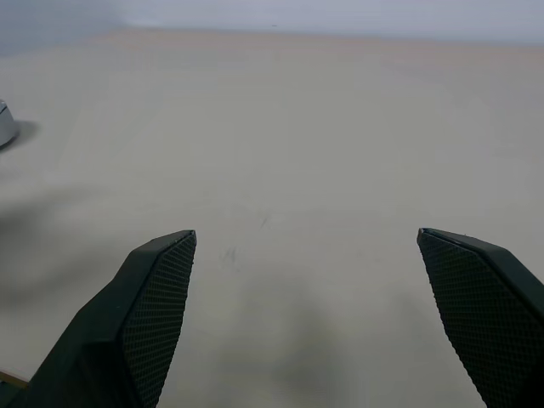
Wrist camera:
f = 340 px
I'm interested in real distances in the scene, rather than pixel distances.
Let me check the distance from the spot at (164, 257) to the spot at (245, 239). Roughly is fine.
12 centimeters
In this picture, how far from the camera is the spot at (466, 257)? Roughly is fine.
8 centimeters
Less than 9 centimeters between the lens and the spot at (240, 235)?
No
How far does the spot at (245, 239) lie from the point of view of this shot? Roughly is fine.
20 centimeters
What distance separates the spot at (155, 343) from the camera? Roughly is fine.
7 centimeters
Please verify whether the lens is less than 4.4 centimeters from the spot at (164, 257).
No
